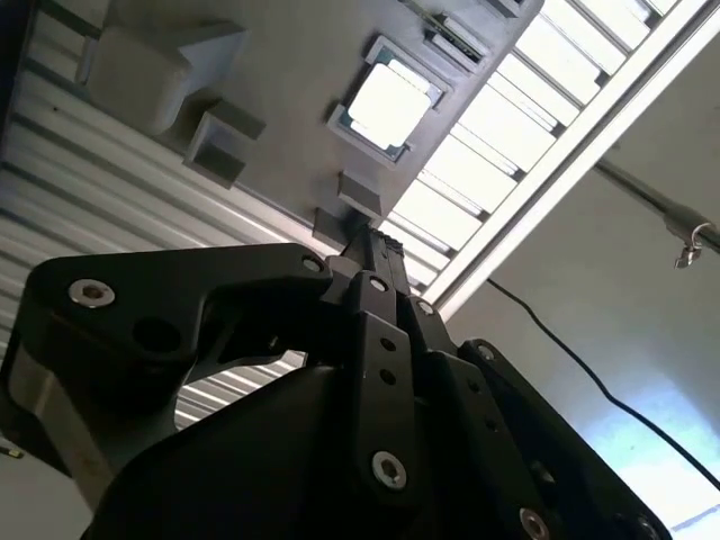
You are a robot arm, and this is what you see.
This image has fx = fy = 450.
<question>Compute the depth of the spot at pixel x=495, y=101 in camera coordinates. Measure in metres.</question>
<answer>0.302 metres</answer>
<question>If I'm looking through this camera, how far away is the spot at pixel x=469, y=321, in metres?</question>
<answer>1.463 metres</answer>
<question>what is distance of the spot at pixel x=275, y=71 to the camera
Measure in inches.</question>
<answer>11.2 inches</answer>
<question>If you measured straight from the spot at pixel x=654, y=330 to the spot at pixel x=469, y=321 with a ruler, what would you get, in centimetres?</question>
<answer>63.4 centimetres</answer>
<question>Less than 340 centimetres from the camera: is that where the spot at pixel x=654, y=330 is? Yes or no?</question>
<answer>Yes</answer>
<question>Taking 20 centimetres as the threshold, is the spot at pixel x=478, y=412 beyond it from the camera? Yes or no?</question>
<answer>No</answer>
